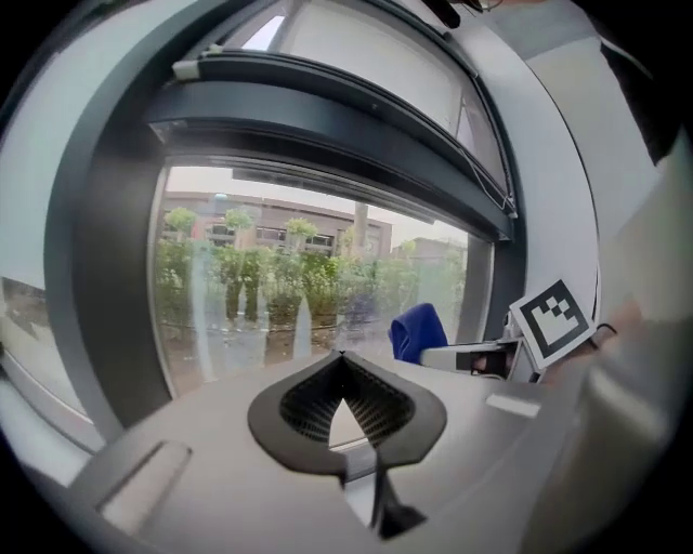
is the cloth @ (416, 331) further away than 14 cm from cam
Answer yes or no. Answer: Yes
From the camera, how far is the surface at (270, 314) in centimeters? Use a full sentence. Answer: Along the camera's viewing axis, the surface at (270, 314) is 27.4 cm out.
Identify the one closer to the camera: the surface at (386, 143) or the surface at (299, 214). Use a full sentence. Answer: Between the surface at (386, 143) and the surface at (299, 214), the one that comes first in depth is the surface at (386, 143).
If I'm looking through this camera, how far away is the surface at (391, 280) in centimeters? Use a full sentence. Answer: The distance from the camera to the surface at (391, 280) is 36.5 cm.
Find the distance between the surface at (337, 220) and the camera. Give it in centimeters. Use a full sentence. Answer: The distance from the camera to the surface at (337, 220) is 29.2 cm.
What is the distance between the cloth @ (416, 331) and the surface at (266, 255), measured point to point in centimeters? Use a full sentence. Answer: The cloth @ (416, 331) and the surface at (266, 255) are 24.9 cm apart.
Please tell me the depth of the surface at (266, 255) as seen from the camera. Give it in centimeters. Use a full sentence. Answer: Measured from the camera, the surface at (266, 255) is 25.5 cm away.
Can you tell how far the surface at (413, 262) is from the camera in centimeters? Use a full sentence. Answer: From the look of it, the surface at (413, 262) is 38.2 cm from the camera.
